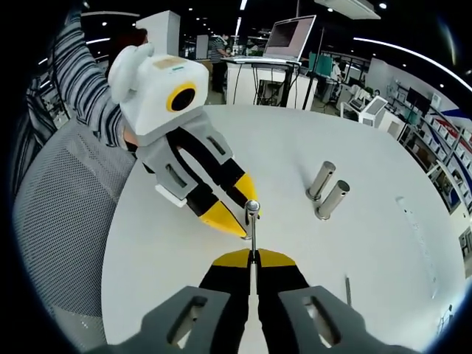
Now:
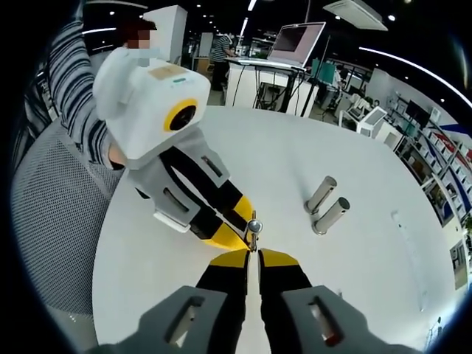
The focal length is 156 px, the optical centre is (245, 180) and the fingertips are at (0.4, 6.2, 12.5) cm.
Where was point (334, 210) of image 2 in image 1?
[334, 193]
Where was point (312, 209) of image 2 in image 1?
[314, 196]
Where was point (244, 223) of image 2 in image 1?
[244, 200]
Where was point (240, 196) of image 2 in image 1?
[241, 173]
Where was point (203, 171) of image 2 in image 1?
[208, 149]
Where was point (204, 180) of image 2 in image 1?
[208, 157]
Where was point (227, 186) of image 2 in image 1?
[229, 163]
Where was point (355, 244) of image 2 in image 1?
[359, 228]
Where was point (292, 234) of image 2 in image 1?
[295, 220]
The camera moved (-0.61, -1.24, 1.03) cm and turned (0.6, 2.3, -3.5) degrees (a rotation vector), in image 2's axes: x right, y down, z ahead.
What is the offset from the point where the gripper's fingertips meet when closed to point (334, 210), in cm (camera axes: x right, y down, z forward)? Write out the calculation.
Match in image 1: (334, 193)
Lens distortion: too large to triangulate
Estimated depth ≈ 16.9 cm
Right of the camera ≈ 11.0 cm
Down from the camera ≈ 3.7 cm
From the fingertips = (right, down, depth) − fingertips = (11.0, 3.7, 16.9) − (0.4, 6.2, 12.5) = (10.6, -2.5, 4.4) cm
If I closed now, would that point be between the fingertips? no
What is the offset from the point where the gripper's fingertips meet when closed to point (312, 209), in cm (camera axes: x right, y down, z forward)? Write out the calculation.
Match in image 1: (314, 196)
Lens distortion: small
With the camera's turn undone = (314, 196) rotated by (-0.6, -2.3, 3.5) degrees = (306, 201)
Parallax in y = 201 − 209 = -8 px, too small to triangulate
Estimated depth ≈ 21.9 cm
Right of the camera ≈ 10.1 cm
Down from the camera ≈ 4.4 cm
From the fingertips = (right, down, depth) − fingertips = (10.1, 4.4, 21.9) − (0.4, 6.2, 12.5) = (9.7, -1.8, 9.4) cm
If I closed now, would that point be between the fingertips? no
